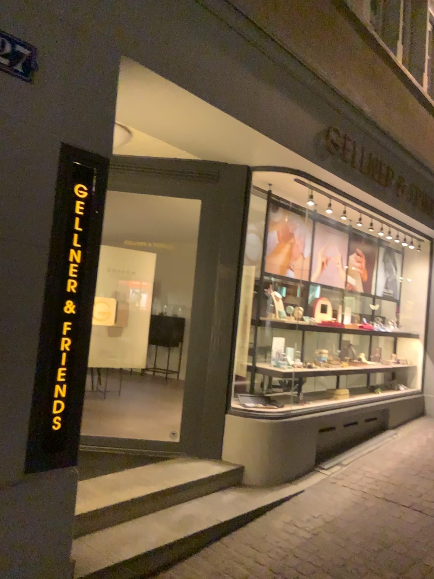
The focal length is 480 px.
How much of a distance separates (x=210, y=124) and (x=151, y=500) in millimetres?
2398

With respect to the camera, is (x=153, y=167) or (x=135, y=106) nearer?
(x=135, y=106)

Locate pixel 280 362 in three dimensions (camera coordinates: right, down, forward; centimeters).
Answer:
(58, 71, 438)

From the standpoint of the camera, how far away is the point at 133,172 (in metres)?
3.86

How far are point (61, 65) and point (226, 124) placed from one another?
1.21 m

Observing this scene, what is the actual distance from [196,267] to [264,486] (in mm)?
1764

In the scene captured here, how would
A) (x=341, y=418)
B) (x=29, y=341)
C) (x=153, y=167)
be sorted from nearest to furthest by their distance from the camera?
(x=29, y=341)
(x=153, y=167)
(x=341, y=418)

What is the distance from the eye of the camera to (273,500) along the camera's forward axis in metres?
3.39

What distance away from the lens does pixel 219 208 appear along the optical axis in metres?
3.92

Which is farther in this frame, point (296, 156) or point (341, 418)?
point (341, 418)

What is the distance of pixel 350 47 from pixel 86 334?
3506 millimetres

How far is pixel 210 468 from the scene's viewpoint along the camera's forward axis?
3.49 metres

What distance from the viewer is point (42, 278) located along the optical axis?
2.07m

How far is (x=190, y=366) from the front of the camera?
3.83 metres

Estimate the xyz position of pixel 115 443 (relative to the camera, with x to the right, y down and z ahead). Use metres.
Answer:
(-0.80, 1.27, 3.85)

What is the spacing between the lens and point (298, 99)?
3531mm

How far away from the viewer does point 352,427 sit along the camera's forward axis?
476cm

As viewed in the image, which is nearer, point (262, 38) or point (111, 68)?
point (111, 68)

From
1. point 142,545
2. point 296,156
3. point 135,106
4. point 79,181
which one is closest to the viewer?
point 79,181

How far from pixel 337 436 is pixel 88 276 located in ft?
10.7

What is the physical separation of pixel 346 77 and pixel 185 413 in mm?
3106

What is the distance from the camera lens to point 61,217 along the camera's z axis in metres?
2.12

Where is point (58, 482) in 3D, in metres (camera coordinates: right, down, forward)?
(-0.69, 0.87, 2.14)
